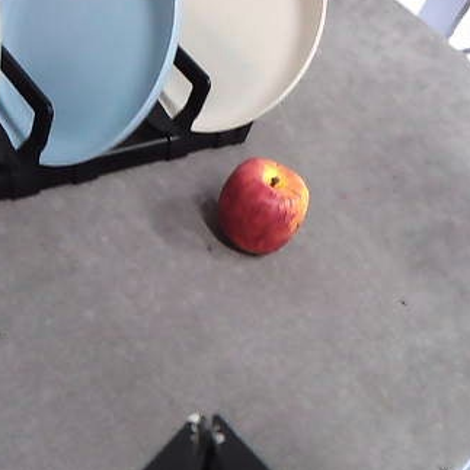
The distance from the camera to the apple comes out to 0.512 m.
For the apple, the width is 0.068 m.
